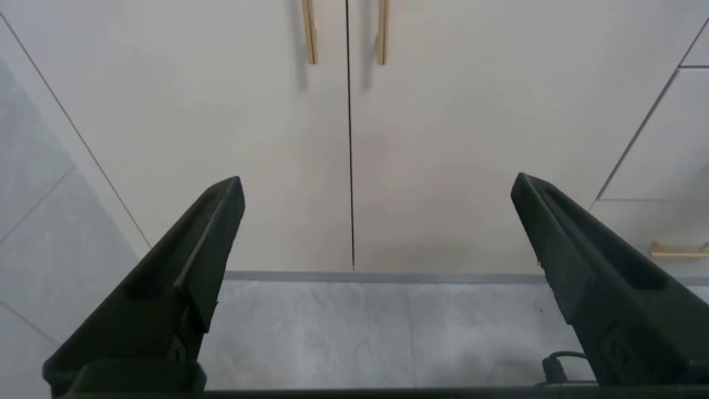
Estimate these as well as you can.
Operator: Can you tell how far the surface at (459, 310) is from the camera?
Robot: 79.5cm.
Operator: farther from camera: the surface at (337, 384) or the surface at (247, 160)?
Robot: The surface at (337, 384).
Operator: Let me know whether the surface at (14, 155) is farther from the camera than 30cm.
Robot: Yes.
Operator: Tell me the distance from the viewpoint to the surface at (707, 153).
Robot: 53.6cm.
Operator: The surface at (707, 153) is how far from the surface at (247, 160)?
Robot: 69.5cm.
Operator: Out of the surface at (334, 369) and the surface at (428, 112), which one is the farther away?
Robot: The surface at (334, 369).
